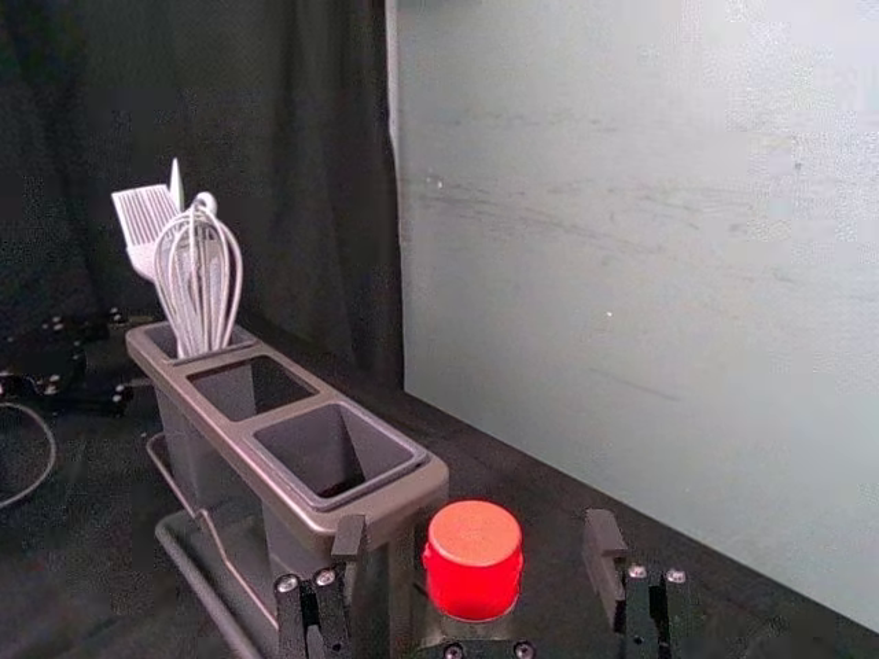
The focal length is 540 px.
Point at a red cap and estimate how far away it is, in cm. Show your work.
Pixel: (474, 555)
Opposite edges: (422, 561), (523, 561)
Size in the image = 523 - 422 = 101 px
True size ~ 3.2 cm
Distance = focal length * true size / size in the image = 540 * 3.2 / 101 = 17.1 cm
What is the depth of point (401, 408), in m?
0.576
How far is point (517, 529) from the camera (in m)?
0.169
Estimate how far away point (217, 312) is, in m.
0.310
